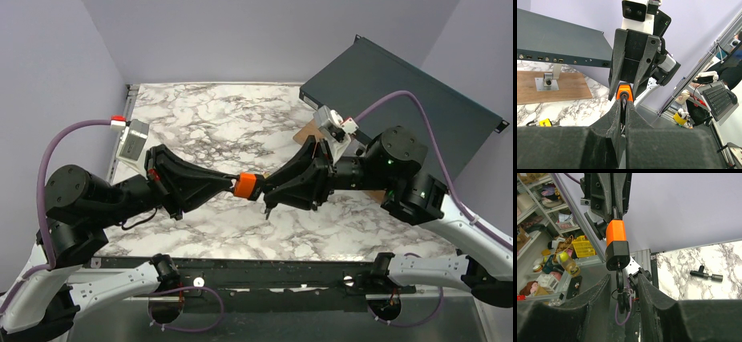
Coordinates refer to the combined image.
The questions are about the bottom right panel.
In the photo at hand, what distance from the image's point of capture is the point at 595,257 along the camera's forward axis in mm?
947

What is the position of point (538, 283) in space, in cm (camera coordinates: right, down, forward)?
(-121.8, 33.7, 181.0)

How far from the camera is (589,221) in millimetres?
556

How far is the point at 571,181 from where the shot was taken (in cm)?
59.2

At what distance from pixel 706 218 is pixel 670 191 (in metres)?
0.240

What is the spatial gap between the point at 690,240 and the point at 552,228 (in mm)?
2543

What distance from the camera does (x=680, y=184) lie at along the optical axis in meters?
0.584

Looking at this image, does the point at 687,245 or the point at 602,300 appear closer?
the point at 602,300

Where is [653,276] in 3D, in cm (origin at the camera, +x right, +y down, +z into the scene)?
(11.7, 9.5, 70.1)

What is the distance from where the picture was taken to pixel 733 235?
2.433 ft

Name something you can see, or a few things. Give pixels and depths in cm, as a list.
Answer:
- padlock (615,235): 13.2 cm
- key (620,278): 13.5 cm

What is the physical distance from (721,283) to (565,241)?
2.248 metres

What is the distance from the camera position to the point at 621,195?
168 millimetres

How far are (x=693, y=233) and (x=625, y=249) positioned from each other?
28.58 inches

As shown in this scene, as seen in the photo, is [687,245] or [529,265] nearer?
[687,245]

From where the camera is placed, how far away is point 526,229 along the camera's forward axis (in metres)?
2.178

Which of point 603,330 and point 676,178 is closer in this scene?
point 603,330

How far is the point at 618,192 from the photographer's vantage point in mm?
168
